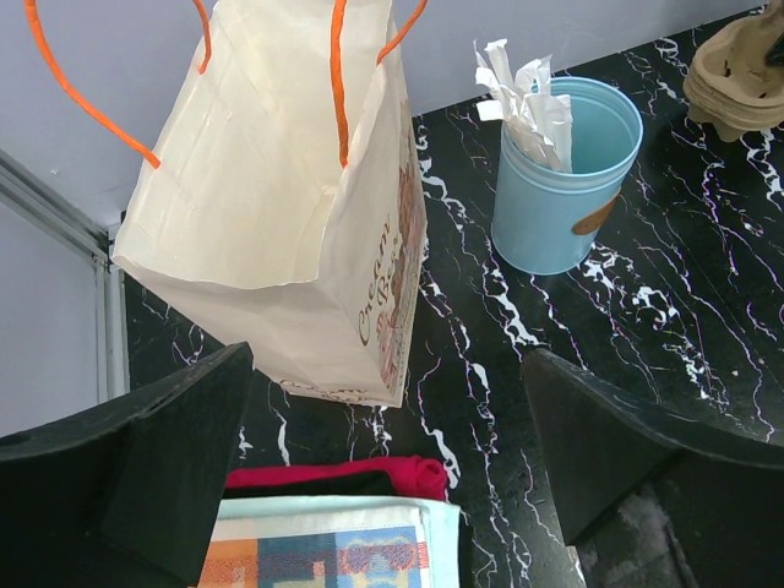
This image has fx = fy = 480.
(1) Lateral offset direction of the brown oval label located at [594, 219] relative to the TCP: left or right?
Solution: Right, as far as I can tell.
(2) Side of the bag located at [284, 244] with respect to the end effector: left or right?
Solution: The bag located at [284, 244]? left.
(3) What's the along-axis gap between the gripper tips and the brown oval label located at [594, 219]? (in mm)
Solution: Around 236 millimetres to go.
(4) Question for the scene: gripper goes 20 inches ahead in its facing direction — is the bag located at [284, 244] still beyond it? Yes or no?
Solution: No.
